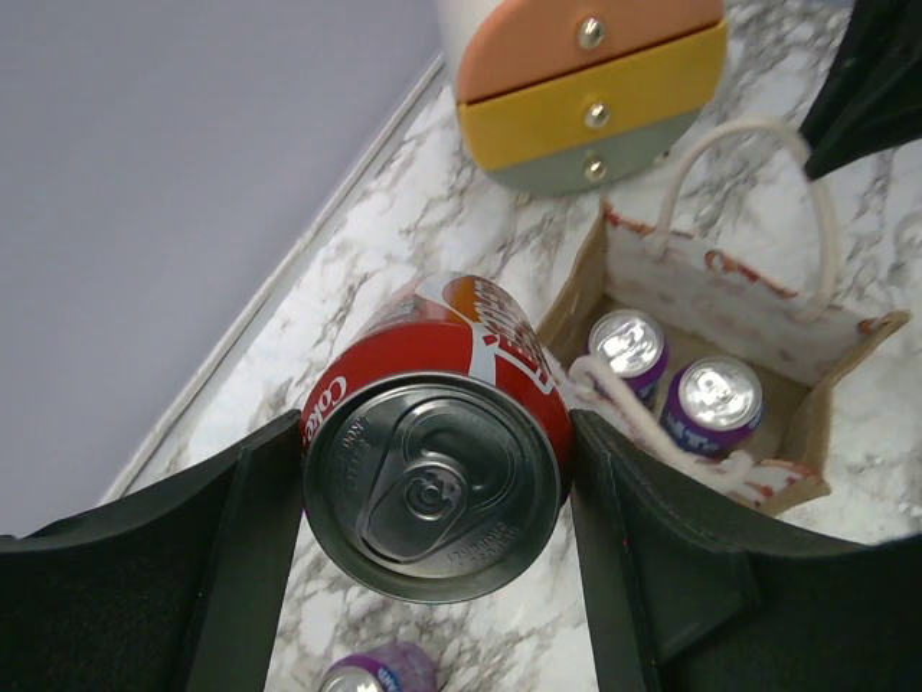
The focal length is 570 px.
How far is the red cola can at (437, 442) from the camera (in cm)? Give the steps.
Real size ≈ 5.9 cm
Edges: (304, 499), (557, 392)
Size in the image = sqrt((557 - 304)^2 + (499 - 392)^2) = 275 px
Depth = focal length * real size / size in the image = 570 * 5.9 / 275 = 12.2 cm
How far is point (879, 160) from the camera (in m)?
0.550
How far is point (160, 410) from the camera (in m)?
0.633
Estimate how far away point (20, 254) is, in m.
0.452
